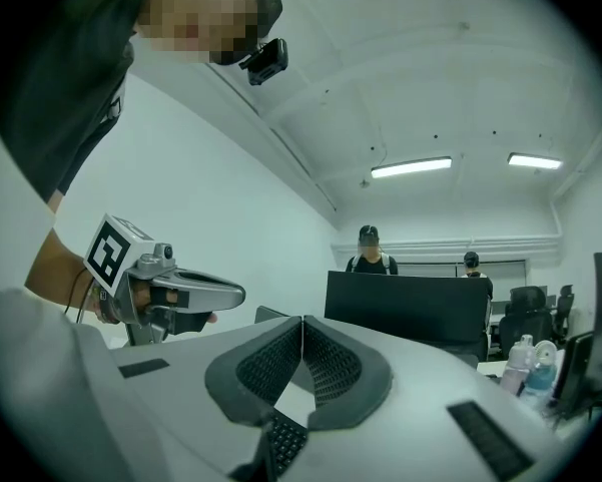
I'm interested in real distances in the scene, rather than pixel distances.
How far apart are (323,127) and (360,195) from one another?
2036 mm

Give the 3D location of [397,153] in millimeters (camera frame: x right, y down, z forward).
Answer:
(1770, -1612, 2268)

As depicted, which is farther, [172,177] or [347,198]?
[347,198]

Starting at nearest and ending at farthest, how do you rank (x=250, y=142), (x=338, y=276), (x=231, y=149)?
(x=338, y=276)
(x=231, y=149)
(x=250, y=142)

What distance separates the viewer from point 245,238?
164.2cm

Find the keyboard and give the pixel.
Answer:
(283,441)

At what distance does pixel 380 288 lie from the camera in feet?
1.68

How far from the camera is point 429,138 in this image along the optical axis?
175.2 centimetres

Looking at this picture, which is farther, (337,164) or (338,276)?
(337,164)

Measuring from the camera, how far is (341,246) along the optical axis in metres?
3.47

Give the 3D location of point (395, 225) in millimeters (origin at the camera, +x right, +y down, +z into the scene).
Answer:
(2175, -348, 3137)

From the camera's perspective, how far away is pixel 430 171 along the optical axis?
231.2 cm

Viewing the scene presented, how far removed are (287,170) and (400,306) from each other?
2745 mm

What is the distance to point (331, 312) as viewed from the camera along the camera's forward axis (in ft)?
1.96

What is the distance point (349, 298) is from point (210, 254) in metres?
1.28

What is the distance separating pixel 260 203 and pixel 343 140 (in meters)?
1.90

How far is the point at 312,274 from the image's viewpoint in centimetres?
265.5

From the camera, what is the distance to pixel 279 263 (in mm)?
2045
